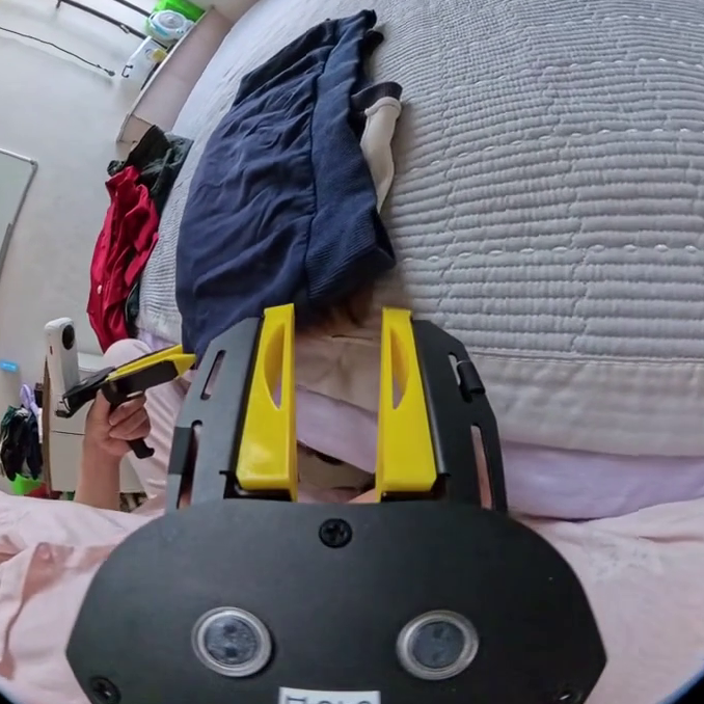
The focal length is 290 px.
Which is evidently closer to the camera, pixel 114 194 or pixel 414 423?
pixel 414 423

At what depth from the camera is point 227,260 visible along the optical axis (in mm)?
243

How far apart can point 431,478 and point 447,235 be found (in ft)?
0.443

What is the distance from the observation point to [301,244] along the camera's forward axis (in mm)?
183

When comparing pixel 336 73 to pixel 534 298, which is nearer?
pixel 534 298

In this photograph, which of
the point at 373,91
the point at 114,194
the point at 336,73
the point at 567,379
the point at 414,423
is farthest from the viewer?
the point at 114,194

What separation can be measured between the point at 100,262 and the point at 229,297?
812 mm

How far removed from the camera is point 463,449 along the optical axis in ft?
0.233

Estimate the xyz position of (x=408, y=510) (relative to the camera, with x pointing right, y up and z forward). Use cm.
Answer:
(1.1, -3.1, 5.3)

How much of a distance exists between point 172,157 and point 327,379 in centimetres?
82.4

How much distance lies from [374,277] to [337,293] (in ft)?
0.081

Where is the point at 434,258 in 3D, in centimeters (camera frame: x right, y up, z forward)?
(4.8, 5.3, 15.7)

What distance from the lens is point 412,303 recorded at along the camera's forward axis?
0.163 meters

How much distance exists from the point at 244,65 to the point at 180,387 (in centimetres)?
85.1

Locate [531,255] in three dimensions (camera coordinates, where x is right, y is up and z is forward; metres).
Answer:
(0.090, 0.044, 0.124)

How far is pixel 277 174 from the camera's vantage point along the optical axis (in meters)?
0.211

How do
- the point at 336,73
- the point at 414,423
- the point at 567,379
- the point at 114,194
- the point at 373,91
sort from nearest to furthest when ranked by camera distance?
the point at 414,423 → the point at 567,379 → the point at 373,91 → the point at 336,73 → the point at 114,194

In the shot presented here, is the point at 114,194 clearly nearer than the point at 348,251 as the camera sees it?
No

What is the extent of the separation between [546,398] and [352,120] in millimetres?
221

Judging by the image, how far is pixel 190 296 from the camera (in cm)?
27.6

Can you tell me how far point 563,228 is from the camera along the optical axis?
0.113m

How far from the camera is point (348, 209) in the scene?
0.166m

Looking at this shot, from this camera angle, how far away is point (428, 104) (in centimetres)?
15.7
